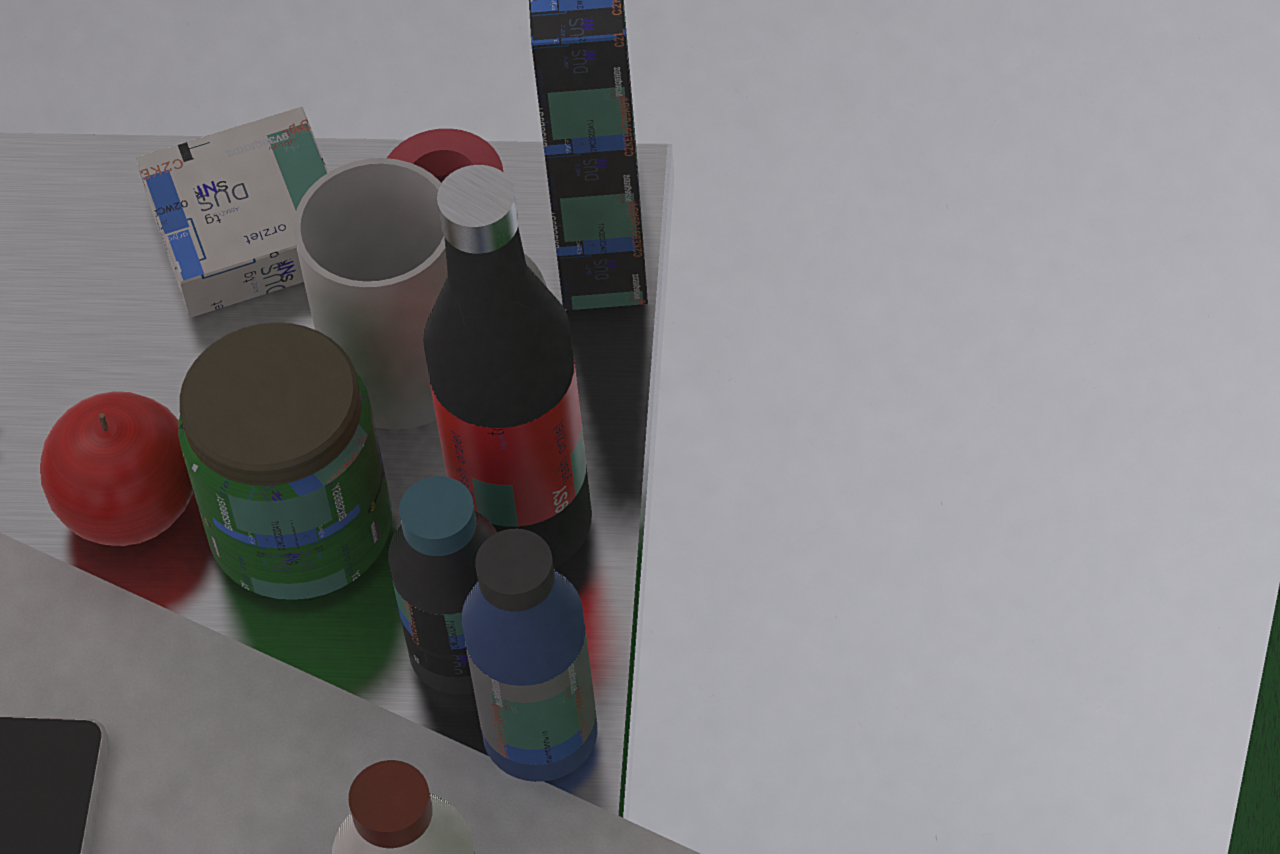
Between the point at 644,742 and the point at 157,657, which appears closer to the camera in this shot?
the point at 157,657

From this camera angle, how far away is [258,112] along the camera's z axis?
2.797m

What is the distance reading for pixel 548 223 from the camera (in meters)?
1.625

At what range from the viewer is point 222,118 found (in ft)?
9.170

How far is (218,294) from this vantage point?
1.598m

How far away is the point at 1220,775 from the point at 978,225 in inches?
19.76

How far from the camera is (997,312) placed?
2.651 m

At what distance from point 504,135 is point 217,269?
1.199 meters

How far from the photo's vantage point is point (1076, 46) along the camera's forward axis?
279.1 centimetres

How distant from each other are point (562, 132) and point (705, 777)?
1026mm

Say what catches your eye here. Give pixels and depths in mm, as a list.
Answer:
- bottle (529, 660): 1382 mm
- mug (377, 243): 1559 mm

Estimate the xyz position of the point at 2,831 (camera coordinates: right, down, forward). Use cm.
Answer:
(-26.4, 16.8, 145.3)

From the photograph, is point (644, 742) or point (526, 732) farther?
point (644, 742)

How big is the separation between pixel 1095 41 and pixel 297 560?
144.9 cm

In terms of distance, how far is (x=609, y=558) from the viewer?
1.522m

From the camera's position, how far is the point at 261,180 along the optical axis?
63.48 inches

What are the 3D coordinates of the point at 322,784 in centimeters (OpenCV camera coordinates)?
(-13.3, 15.0, 146.7)

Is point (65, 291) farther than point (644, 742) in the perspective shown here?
No
